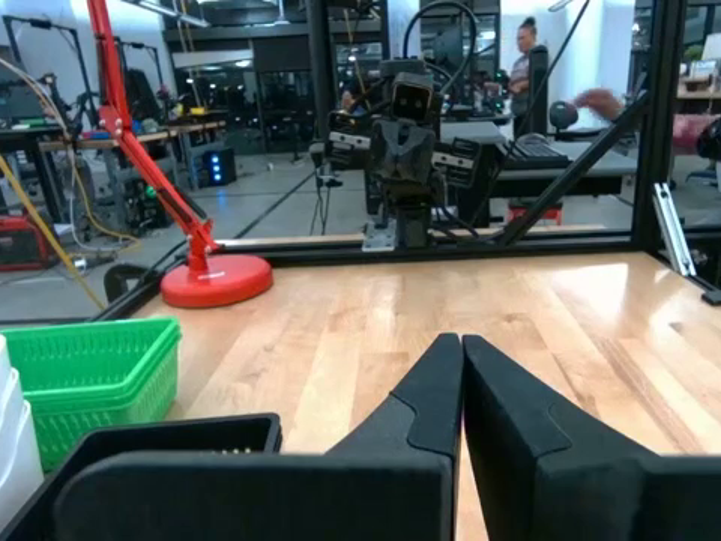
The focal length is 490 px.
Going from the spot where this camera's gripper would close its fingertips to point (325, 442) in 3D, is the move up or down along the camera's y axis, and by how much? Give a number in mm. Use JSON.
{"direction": "down", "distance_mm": 112}

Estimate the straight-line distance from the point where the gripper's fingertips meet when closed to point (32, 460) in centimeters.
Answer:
29.8

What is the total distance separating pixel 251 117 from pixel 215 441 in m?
4.90

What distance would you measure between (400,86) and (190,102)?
4.64m

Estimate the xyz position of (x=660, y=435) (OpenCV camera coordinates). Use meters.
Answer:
(0.224, 0.124, 0.339)

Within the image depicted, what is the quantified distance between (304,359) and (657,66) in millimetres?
625

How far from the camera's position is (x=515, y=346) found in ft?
1.59

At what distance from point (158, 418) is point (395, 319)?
0.27 metres

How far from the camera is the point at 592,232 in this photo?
79.4cm

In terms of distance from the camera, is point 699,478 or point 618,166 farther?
point 618,166

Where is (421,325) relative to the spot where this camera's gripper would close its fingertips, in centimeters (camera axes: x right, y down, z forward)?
(4.9, 4.3, 44.6)

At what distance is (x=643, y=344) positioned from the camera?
18.16 inches

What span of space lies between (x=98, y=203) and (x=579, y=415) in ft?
14.41

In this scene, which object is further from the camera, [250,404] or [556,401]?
[250,404]

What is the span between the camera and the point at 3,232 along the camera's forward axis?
142.87 inches

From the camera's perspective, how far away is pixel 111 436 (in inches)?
11.77

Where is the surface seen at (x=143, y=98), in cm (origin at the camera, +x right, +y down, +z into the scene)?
(-181.9, -145.6, 433.0)

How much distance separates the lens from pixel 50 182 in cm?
379.3

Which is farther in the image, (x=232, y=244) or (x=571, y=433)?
(x=232, y=244)

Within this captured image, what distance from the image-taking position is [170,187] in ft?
2.28

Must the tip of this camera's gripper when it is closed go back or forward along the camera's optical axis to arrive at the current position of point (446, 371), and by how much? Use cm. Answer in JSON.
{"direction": "back", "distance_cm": 2.5}

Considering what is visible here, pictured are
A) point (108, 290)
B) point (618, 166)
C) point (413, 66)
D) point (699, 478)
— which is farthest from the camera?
point (618, 166)

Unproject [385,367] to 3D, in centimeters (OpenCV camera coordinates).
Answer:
(2.6, 9.5, 47.5)

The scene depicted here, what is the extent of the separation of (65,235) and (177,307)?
3785 mm

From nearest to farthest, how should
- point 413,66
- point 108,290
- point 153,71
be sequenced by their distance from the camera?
point 413,66 → point 108,290 → point 153,71

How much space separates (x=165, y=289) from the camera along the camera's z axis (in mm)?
668

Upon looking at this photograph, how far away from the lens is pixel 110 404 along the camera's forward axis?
33.8 cm
